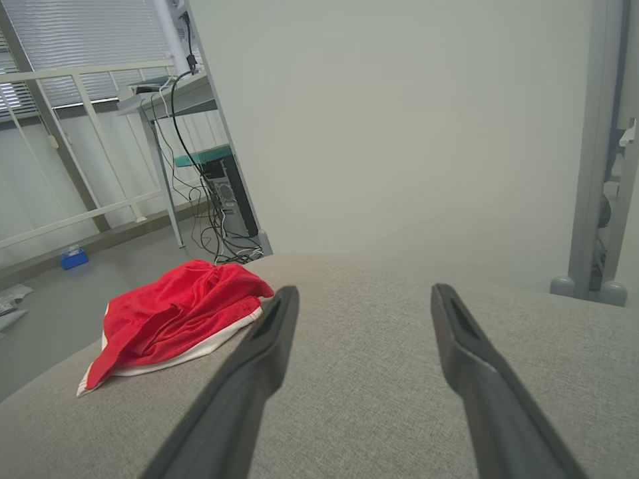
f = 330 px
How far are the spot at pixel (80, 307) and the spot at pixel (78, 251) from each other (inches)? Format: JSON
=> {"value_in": 30.1}
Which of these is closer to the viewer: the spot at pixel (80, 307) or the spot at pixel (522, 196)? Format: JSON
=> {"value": "spot at pixel (522, 196)"}
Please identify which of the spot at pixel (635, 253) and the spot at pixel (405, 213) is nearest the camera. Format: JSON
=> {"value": "spot at pixel (635, 253)"}
